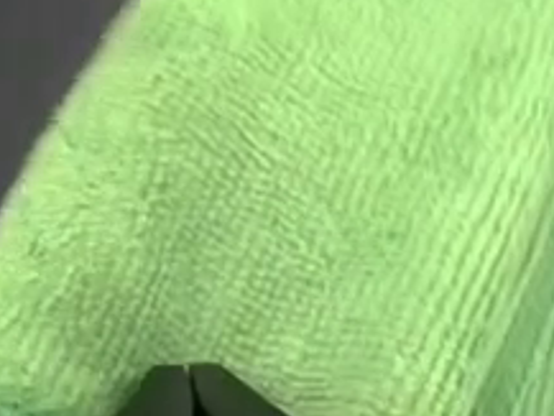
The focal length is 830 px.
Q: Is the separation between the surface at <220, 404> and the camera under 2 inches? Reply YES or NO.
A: NO
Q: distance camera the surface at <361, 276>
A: About 12.5 centimetres from the camera.
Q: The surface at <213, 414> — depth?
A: Roughly 8.8 centimetres from the viewpoint.
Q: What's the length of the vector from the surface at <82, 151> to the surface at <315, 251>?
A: roughly 3.6 centimetres
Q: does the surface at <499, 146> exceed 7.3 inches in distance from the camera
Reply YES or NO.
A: NO
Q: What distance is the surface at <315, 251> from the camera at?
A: About 12.4 centimetres from the camera.
